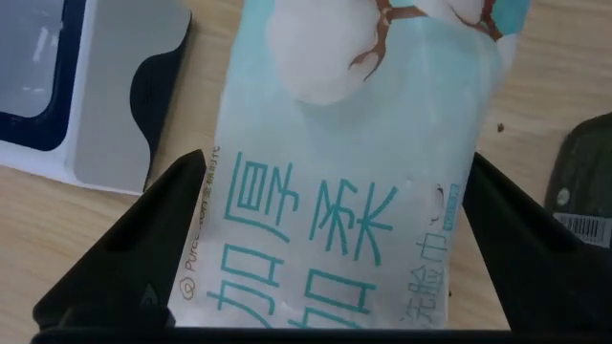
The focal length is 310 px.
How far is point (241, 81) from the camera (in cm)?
11.0
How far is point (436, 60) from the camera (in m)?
0.097
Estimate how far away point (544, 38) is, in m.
0.173
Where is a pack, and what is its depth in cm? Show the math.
Location: (335, 286)
Endpoints: (216, 128), (463, 190)
Size in the image = √((463 - 216)² + (190 - 128)²) = 255 px
Real size ≈ 8.5 cm
Depth = focal length × real size / size in the image = 310 × 8.5 / 255 = 10.3 cm
